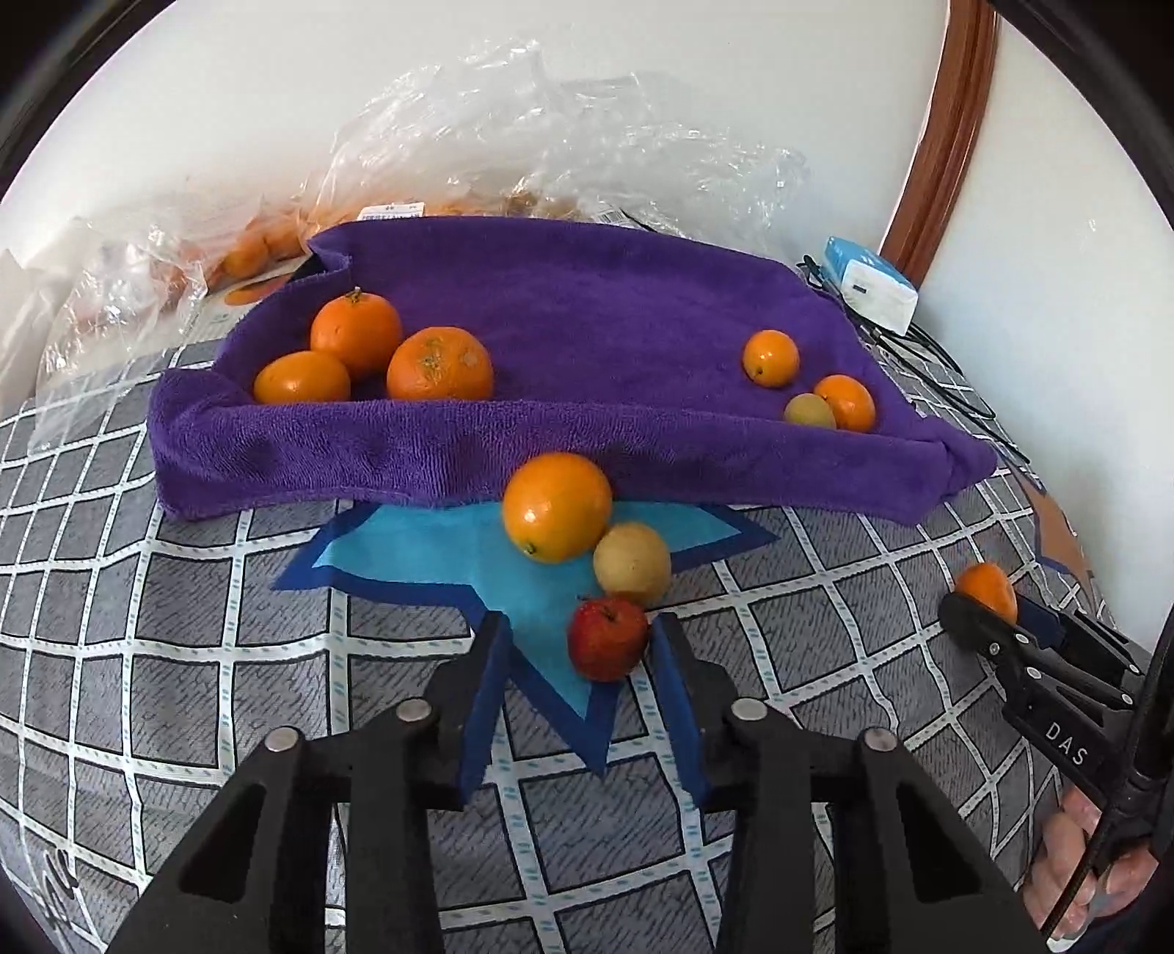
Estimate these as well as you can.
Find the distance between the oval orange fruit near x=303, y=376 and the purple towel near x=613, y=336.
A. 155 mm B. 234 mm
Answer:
A.
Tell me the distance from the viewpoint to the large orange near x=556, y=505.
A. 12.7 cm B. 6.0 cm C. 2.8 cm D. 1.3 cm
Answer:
A.
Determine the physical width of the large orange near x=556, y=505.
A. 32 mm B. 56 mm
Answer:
A.
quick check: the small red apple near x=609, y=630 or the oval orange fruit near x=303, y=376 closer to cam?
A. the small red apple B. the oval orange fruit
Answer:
A.
